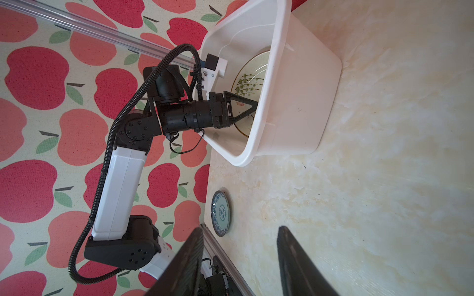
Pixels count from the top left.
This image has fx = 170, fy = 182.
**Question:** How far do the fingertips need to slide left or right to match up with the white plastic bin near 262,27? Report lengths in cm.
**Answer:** Right: 4.5 cm

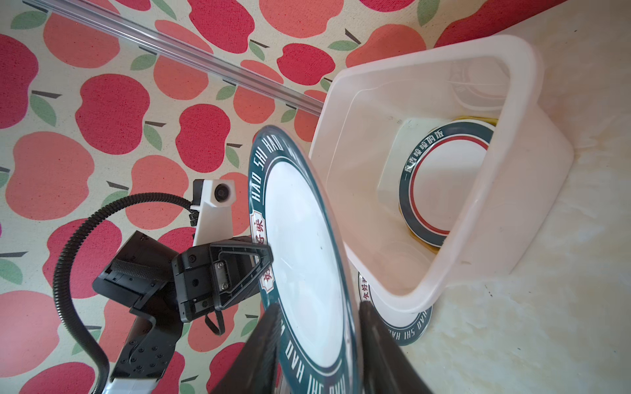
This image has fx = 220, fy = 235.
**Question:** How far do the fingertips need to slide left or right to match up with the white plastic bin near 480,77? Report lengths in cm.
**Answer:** Right: 15.4 cm

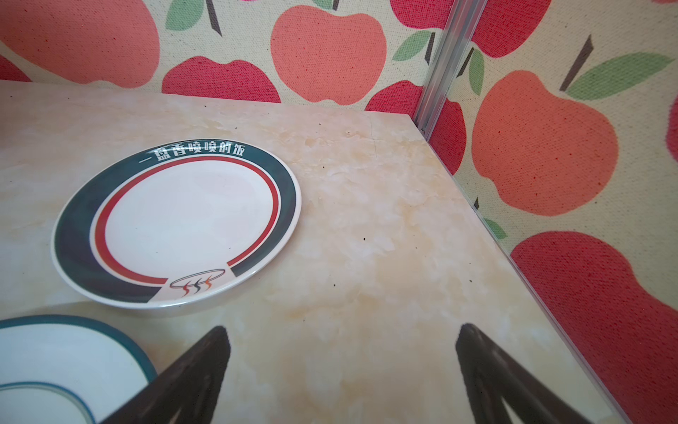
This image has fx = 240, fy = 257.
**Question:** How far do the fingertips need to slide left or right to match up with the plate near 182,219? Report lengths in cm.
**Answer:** Left: 14.3 cm

